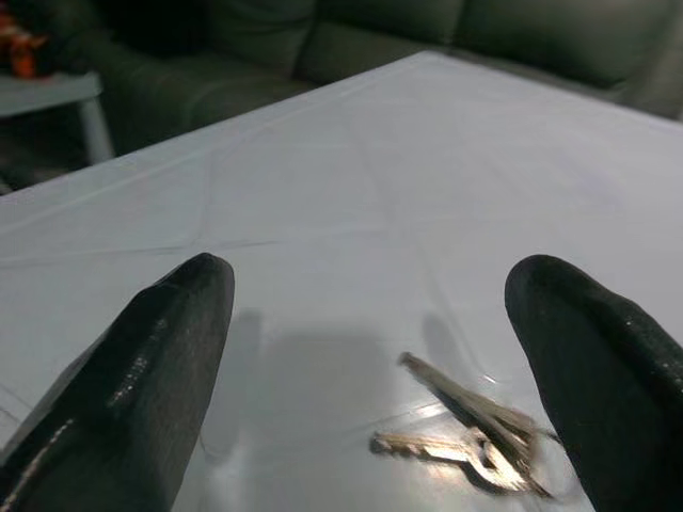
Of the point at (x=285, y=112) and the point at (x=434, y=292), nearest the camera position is the point at (x=434, y=292).
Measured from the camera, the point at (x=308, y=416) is 150mm away.
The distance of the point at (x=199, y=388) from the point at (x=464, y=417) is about 114mm.
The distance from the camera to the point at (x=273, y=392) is 156mm.
